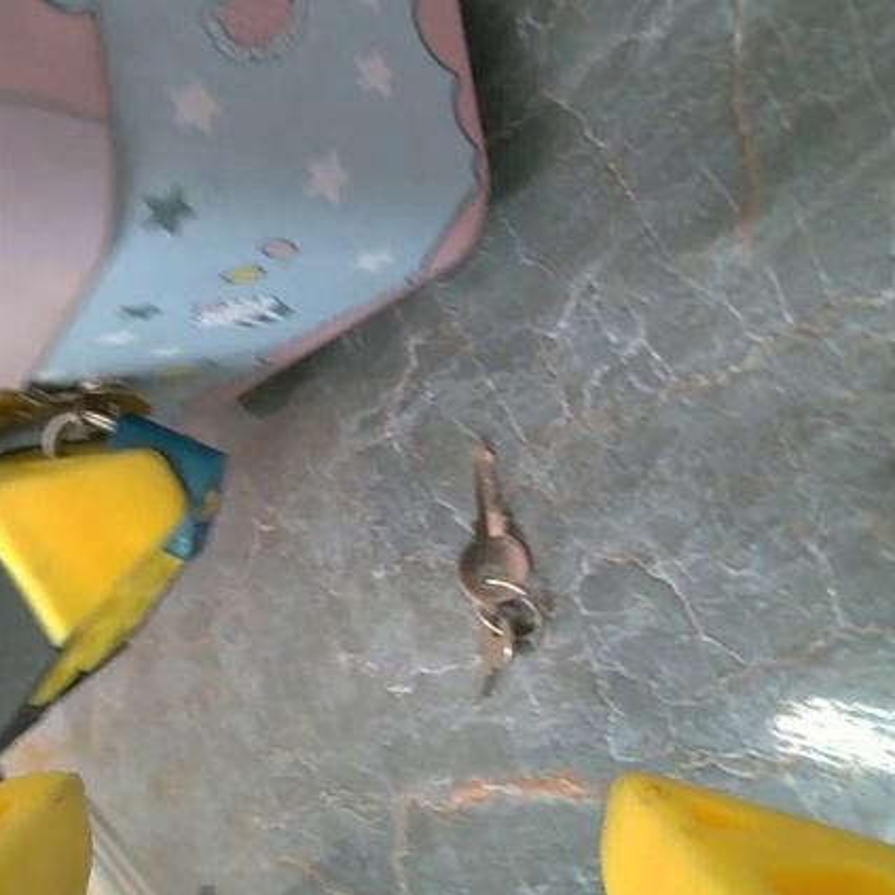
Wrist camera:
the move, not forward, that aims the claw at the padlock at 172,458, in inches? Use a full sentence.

Pointing the fingers straight at the padlock at 172,458 calls for a shift of 1.4 inches to the left and 0.2 inches up.

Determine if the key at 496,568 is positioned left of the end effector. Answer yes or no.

no

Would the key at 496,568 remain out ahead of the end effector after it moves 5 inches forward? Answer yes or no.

no

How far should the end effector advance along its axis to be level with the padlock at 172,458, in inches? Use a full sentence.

Measured along the approach axis, the fingertips are short of the padlock at 172,458 by 3.5 inches.

